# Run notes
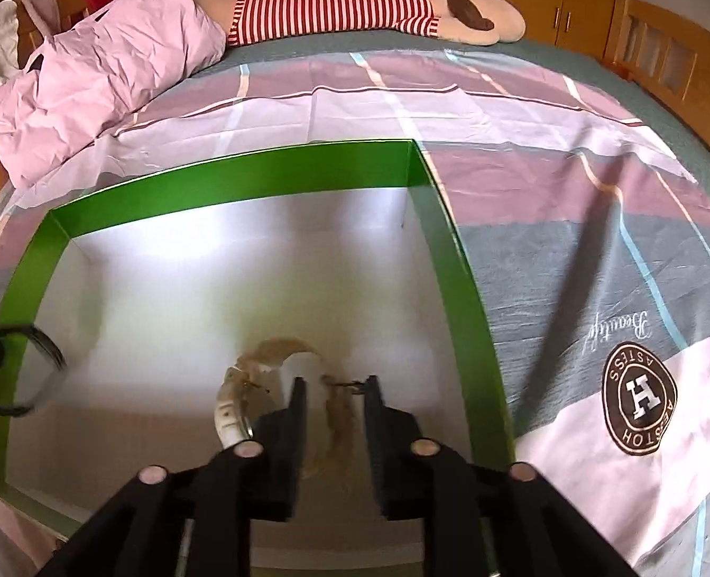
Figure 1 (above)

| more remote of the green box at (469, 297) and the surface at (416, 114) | the surface at (416, 114) |
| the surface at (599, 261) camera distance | 7.7 in |
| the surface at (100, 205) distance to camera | 6.8 in |
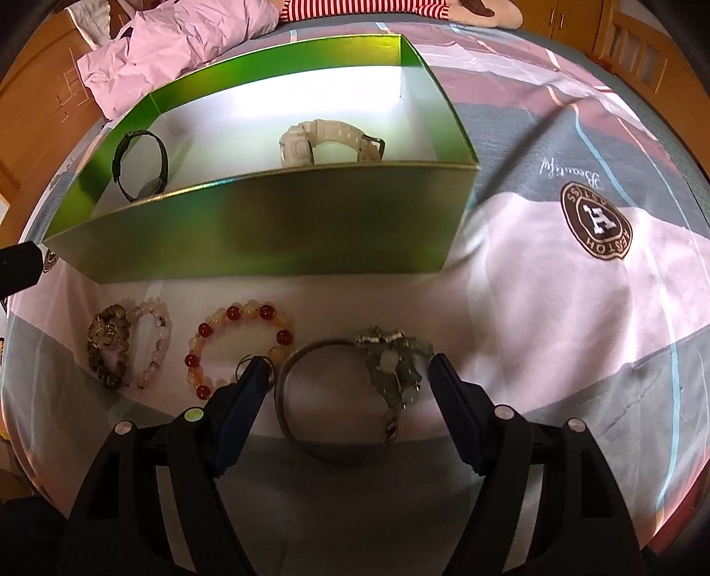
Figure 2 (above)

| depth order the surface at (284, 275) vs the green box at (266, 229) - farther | the surface at (284, 275) |
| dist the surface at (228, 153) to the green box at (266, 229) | 6.1 in |
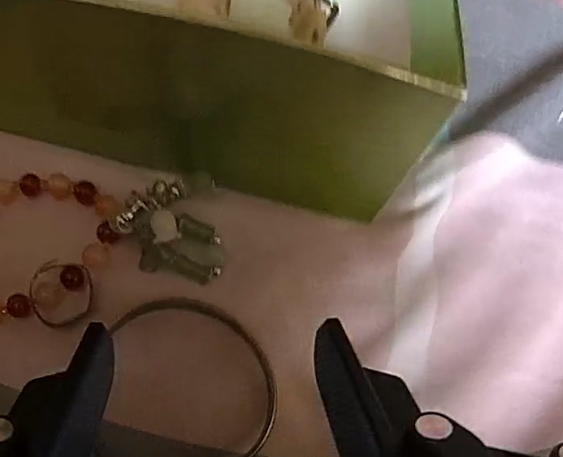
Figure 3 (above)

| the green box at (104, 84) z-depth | 5.2 in |
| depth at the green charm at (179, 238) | 6.2 in |
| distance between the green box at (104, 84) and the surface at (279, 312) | 3.5 in |
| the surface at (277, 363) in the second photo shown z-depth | 5.0 in |
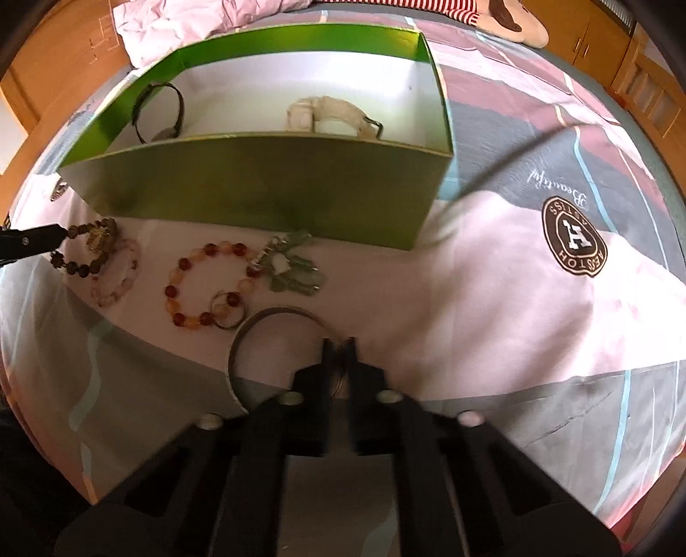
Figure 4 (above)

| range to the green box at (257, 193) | 4.7 in |
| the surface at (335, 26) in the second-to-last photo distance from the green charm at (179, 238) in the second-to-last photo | 5.1 in |
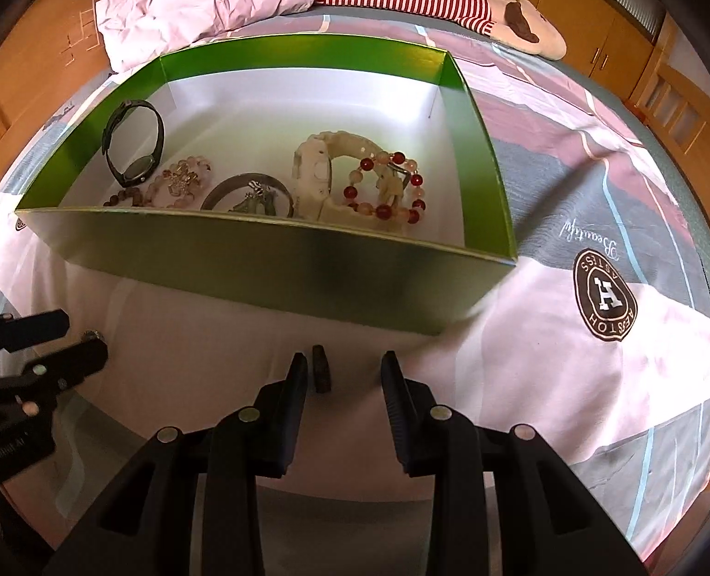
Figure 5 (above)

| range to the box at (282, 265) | 3.6 in |
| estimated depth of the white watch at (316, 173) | 5.0 in |
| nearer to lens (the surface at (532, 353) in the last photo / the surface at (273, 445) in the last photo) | the surface at (273, 445) in the last photo |
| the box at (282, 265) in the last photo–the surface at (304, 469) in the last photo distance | 3.5 in |
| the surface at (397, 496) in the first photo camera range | 2.5 in |
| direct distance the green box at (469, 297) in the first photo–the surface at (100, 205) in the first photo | 9.3 in |
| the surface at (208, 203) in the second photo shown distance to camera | 3.5 in |
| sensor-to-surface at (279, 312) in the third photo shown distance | 6.2 in |
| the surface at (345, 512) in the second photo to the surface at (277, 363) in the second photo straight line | 3.2 in |
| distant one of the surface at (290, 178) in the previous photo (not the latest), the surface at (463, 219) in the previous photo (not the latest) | the surface at (463, 219) in the previous photo (not the latest) |
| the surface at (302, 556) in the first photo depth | 4.5 in |
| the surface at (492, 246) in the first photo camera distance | 8.7 in |
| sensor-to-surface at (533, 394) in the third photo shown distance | 6.4 in |
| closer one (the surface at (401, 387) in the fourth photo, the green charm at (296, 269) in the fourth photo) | the surface at (401, 387) in the fourth photo |
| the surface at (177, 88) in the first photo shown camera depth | 18.6 in |
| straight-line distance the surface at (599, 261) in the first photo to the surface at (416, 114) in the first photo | 10.1 in |
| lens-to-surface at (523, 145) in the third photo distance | 8.3 in |
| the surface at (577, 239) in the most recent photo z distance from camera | 7.0 in |
